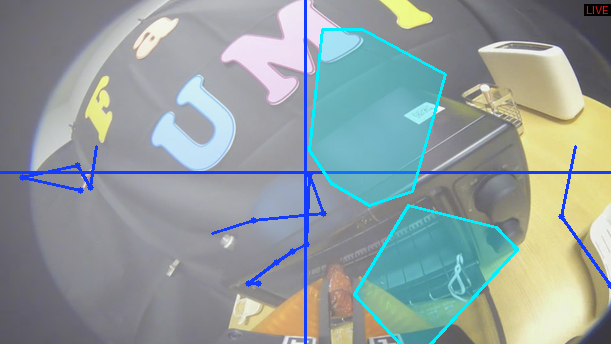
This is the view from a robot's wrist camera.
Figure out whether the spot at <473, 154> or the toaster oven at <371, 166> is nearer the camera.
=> spot at <473, 154>
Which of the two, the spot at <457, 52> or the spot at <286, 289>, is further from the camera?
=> spot at <457, 52>
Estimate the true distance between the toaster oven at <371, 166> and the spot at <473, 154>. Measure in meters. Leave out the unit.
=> 0.085
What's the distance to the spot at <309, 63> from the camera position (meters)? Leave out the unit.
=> 0.545
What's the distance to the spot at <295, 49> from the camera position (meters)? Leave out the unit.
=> 0.526
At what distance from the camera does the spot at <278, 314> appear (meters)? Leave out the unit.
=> 0.081
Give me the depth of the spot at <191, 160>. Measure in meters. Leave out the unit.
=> 0.698
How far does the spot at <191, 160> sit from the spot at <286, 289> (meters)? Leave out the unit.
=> 0.642
